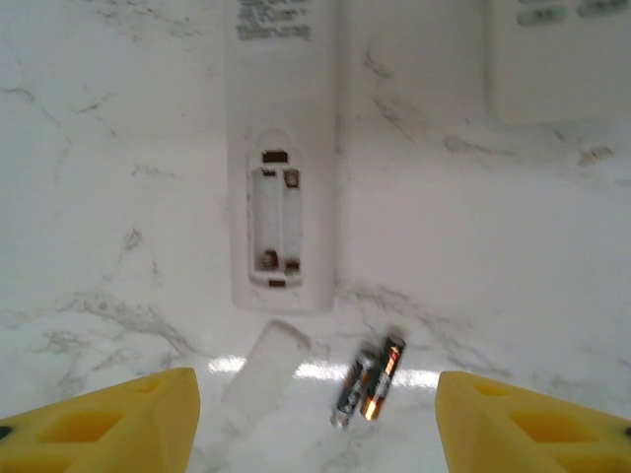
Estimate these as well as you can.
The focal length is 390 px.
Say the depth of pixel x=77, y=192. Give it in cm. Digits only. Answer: 20.8
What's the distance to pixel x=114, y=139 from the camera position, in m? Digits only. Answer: 0.199
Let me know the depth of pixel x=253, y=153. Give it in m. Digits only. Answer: 0.169
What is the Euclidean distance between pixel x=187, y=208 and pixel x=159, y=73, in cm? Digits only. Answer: 6.7
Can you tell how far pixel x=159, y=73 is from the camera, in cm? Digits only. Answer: 18.9
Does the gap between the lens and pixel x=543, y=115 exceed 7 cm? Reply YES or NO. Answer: YES.
